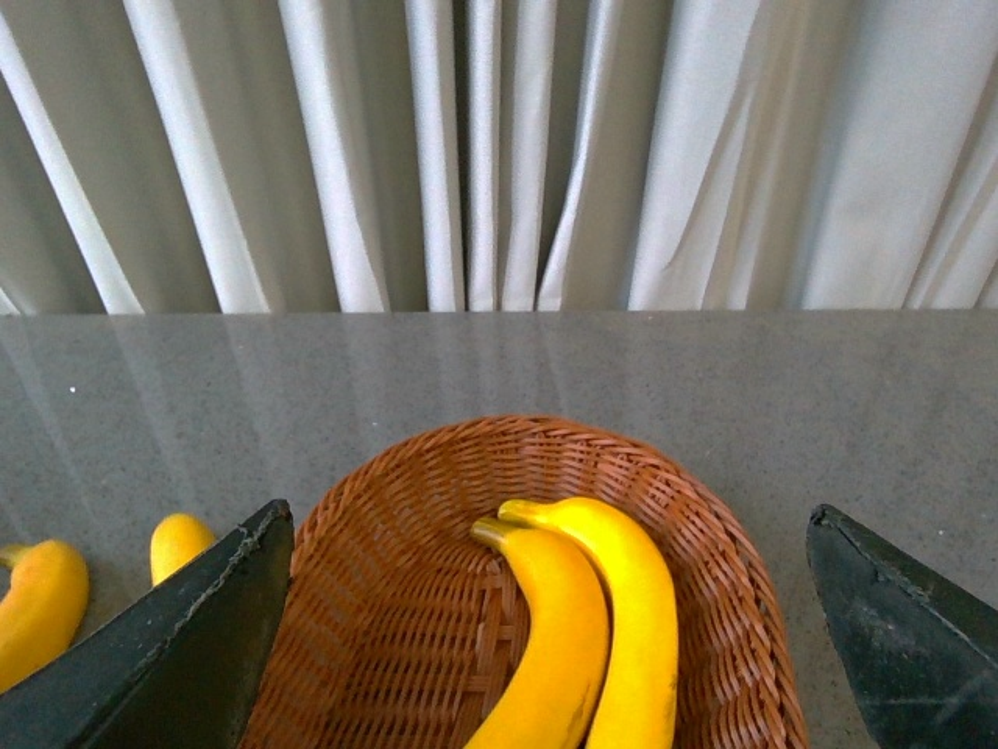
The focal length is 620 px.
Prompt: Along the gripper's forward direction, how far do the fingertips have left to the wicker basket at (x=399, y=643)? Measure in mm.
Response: 137 mm

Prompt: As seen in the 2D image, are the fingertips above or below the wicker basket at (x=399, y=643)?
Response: above

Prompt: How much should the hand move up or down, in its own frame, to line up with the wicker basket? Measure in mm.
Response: down by 214 mm

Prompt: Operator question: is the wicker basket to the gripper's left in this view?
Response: yes

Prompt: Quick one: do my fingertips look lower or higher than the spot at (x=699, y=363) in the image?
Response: lower

